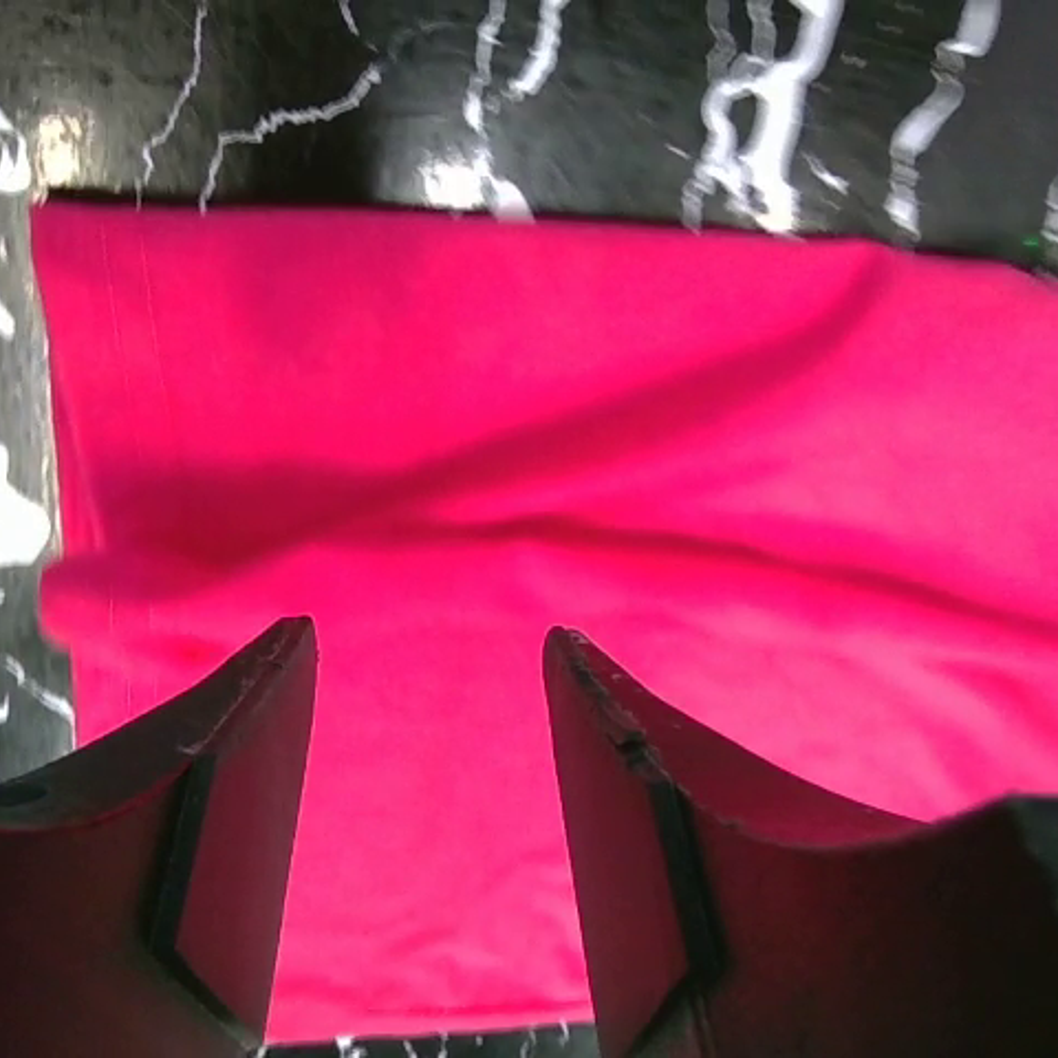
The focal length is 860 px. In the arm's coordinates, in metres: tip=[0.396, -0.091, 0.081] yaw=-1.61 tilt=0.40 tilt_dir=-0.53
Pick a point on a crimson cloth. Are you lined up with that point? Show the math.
Crimson cloth: pixel (823, 479)
Going straight down, the gripper lands at: (384, 500)
Error right in the image ≈ 0.110 m
Error up in the image ≈ -0.002 m
Image right, in the arm's axes = (cos(yaw), sin(yaw)) = (cos(-1.61), sin(-1.61)) = (-0.039, -0.999)
Image up, in the arm's axes = (-sin(yaw), cos(yaw)) = (0.999, -0.039)
Move = error right × image right + error up × image up = 0.110 × (-0.039, -0.999) + (-0.002) × (0.999, -0.039) = (-0.006, -0.110) m
Target = tip + move = (0.396, -0.091) + (-0.006, -0.110) = (0.390, -0.201) m
Distance to move = √((-0.006)² + (-0.110)²) = 0.110 m
Lined up (within 0.02 m)? 0.110 ≥ 0.02, so no
